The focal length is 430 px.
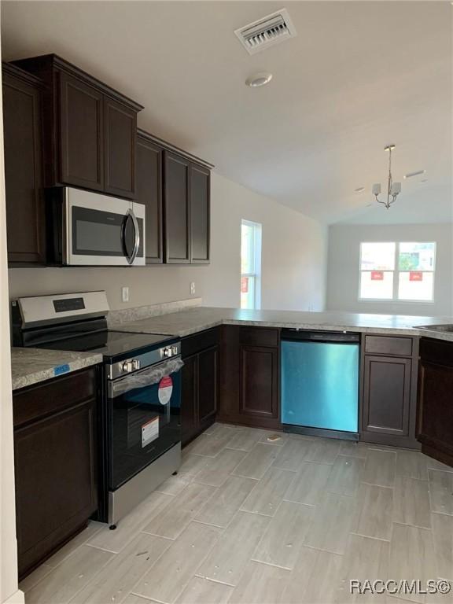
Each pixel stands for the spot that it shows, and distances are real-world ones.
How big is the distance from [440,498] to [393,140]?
412 cm

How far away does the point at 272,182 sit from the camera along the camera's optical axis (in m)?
5.69

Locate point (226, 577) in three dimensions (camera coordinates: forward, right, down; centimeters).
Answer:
(187, 0, 119)

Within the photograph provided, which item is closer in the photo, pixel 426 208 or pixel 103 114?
pixel 103 114

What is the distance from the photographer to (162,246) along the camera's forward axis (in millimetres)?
3275

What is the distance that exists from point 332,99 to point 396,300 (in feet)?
28.2

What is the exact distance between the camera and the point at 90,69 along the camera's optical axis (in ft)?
7.90

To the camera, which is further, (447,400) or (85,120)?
(447,400)

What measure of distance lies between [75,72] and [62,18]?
25cm

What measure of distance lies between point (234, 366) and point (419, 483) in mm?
1570

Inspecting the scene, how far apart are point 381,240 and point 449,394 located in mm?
9017

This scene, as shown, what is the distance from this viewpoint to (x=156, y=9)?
6.71 feet

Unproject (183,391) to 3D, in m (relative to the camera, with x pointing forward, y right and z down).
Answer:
(3.00, -0.30, 0.62)

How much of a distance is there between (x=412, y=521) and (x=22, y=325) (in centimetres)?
231

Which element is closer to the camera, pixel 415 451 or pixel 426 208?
pixel 415 451

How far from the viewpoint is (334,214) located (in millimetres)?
9852

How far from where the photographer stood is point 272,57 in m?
2.65

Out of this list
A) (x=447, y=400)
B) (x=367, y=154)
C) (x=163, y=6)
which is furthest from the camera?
(x=367, y=154)

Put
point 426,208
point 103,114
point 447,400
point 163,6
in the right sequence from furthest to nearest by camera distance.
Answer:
point 426,208, point 447,400, point 103,114, point 163,6

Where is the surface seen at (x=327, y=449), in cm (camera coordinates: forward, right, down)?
(322, 75, 110)

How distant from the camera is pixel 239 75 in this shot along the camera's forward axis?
9.16ft

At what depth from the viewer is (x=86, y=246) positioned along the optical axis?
2320mm

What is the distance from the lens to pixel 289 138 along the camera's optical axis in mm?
4176
